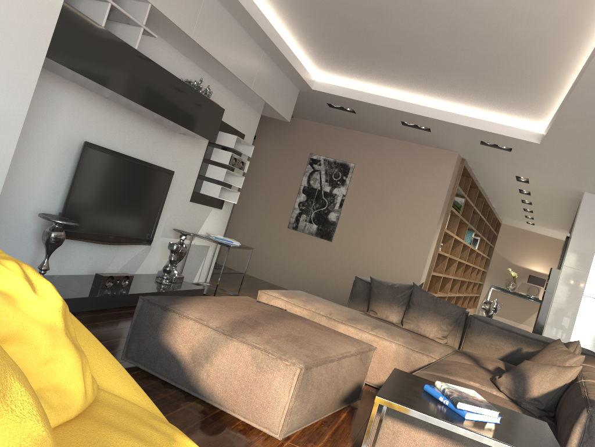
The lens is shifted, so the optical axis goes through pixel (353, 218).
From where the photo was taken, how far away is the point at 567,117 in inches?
170

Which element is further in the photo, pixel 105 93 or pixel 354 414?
pixel 105 93

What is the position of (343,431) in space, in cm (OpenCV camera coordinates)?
(-6, 114, 275)

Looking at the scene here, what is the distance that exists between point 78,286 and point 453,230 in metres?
5.59

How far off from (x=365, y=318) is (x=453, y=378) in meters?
1.26

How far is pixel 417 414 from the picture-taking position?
1.58m

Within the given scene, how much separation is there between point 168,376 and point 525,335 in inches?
108

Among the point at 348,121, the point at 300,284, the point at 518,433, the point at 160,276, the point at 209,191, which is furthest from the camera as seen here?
the point at 300,284

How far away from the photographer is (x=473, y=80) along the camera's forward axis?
4.63 meters

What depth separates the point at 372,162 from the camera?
7.28 meters

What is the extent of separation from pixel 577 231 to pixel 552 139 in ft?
7.55

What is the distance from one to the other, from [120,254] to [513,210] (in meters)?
8.26

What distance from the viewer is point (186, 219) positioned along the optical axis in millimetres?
5247

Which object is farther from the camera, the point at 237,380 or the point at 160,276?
the point at 160,276

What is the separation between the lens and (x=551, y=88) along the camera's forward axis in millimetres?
4285

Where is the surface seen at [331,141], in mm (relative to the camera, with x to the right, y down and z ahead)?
(-328, -1133, 7565)

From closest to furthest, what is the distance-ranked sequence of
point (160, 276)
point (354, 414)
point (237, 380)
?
point (237, 380) → point (354, 414) → point (160, 276)

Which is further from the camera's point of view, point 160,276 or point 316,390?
point 160,276

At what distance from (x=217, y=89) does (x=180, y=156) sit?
80 cm

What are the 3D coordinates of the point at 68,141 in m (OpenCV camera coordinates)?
(-1.97, -0.53, 3.53)

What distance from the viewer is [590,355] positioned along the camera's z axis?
12.8 feet

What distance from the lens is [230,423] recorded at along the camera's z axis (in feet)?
7.96

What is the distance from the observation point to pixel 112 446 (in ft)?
3.58
